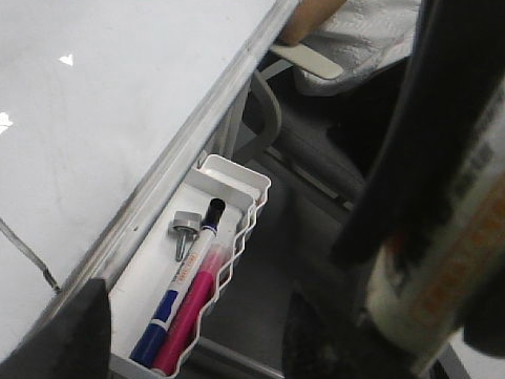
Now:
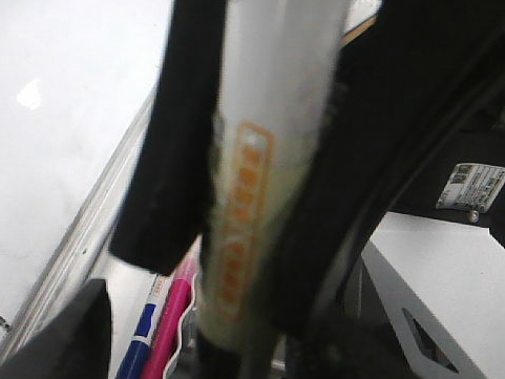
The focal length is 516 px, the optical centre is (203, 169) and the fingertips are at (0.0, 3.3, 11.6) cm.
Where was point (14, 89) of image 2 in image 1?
[94, 60]
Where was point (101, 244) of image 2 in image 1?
[150, 224]
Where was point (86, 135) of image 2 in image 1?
[151, 117]
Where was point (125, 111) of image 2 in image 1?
[188, 100]
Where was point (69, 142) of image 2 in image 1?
[135, 120]
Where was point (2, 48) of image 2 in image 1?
[89, 18]
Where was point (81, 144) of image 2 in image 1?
[145, 124]
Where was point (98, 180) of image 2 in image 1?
[156, 161]
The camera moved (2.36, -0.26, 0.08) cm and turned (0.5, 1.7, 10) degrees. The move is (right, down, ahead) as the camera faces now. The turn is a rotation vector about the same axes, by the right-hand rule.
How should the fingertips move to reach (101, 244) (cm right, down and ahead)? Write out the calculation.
Match in image 1: (150, 224)
Lens distortion: small
With the camera's turn undone = (150, 224) rotated by (-0.5, -1.7, -10) degrees = (145, 238)
Disparity in x = 145 − 101 = 44 px
Pixels from centre = 145 − 203 = -58 px
Depth = (focal length × move right − pixels from centre × move ahead) ÷ disparity = (516 × 2.36 − (-58) × 0.08) ÷ 44 = (1217.76 − (-4.64)) ÷ 44 = 1222.4 ÷ 44 = 27.8 cm
Right of the camera = (x − centre x) × depth ÷ focal length = (101 − 203) × 27.8 ÷ 516 = -5.5 cm
Down from the camera = (y − centre y) × depth ÷ focal length = (244 − 169) × 27.8 ÷ 516 = 4.0 cm
Offset = (right, down, depth) − fingertips = (-5.5, 4.0, 27.8) − (0.0, 3.3, 11.6) = (-5.5, 0.7, 16.2) cm
Would the fingertips close on that exact spot? no
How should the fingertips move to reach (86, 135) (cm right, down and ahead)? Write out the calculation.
Match in image 1: (151, 117)
Lens distortion: small
With the camera's turn undone = (151, 117) rotated by (-0.5, -1.7, -10) degrees = (128, 133)
Disparity in x = 128 − 86 = 42 px
Pixels from centre = 128 − 203 = -75 px
Depth = (focal length × move right − pixels from centre × move ahead) ÷ disparity = (516 × 2.36 − (-75) × 0.08) ÷ 42 = (1217.76 − (-6)) ÷ 42 = 1223.76 ÷ 42 = 29.1 cm
Right of the camera = (x − centre x) × depth ÷ focal length = (86 − 203) × 29.1 ÷ 516 = -6.6 cm
Down from the camera = (y − centre y) × depth ÷ focal length = (135 − 169) × 29.1 ÷ 516 = -1.9 cm
Offset = (right, down, depth) − fingertips = (-6.6, -1.9, 29.1) − (0.0, 3.3, 11.6) = (-6.6, -5.2, 17.5) cm
Would the fingertips close on that exact spot? no
